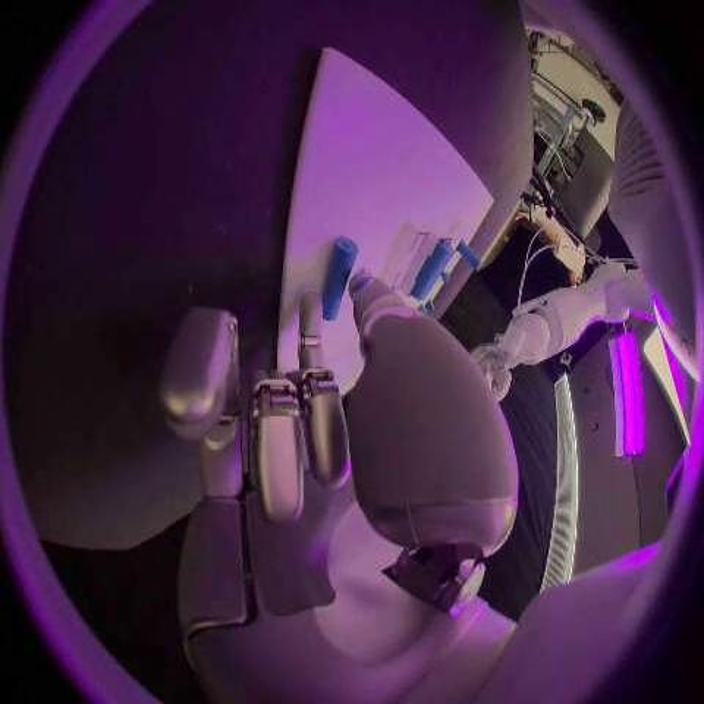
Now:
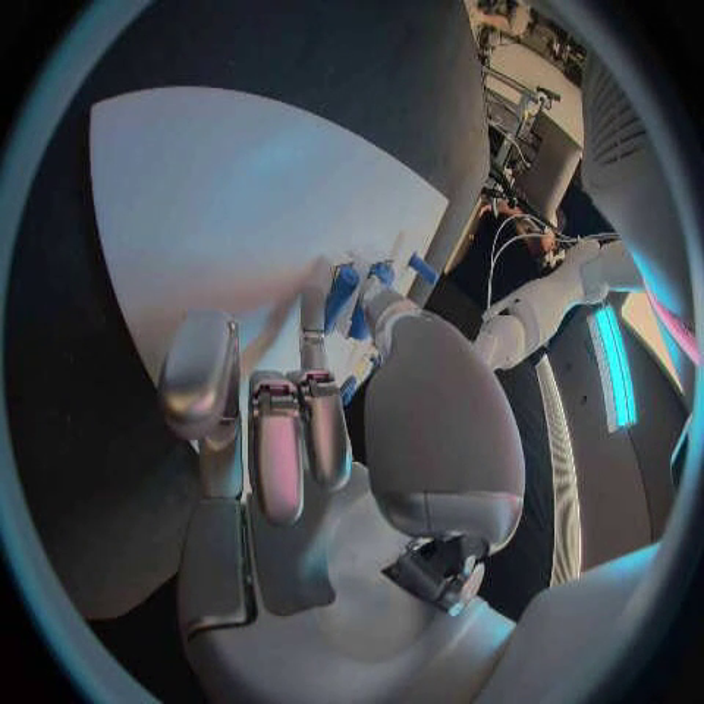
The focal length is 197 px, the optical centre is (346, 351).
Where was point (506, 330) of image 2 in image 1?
[533, 328]
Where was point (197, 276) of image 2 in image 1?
[339, 202]
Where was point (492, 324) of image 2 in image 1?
[521, 320]
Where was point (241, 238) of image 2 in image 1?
[371, 186]
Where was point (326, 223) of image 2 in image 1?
[416, 195]
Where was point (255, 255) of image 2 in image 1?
[374, 203]
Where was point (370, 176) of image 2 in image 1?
[447, 167]
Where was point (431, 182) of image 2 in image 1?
[484, 179]
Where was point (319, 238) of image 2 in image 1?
[409, 204]
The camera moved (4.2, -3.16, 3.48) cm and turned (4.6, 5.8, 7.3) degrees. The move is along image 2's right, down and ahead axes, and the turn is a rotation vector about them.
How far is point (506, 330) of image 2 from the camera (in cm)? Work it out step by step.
In image 1: (533, 328)
Lens distortion: too large to triangulate
Depth ≈ 31.0 cm
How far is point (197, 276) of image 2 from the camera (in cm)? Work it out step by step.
In image 1: (339, 202)
Lens distortion: too large to triangulate
Depth ≈ 6.8 cm
